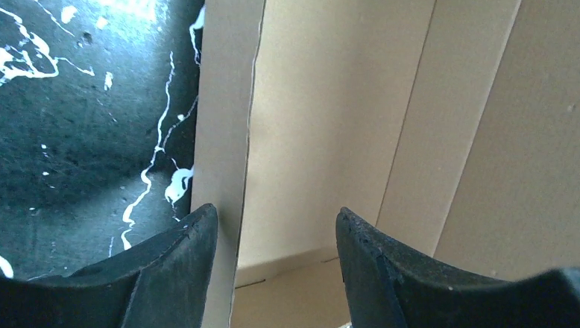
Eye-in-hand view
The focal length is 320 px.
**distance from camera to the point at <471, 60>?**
22.7 cm

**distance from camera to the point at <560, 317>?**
3.5 cm

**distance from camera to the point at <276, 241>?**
23.7 cm

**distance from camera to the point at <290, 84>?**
19.8 cm

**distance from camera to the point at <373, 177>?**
28.0 cm

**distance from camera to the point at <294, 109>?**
20.6 cm

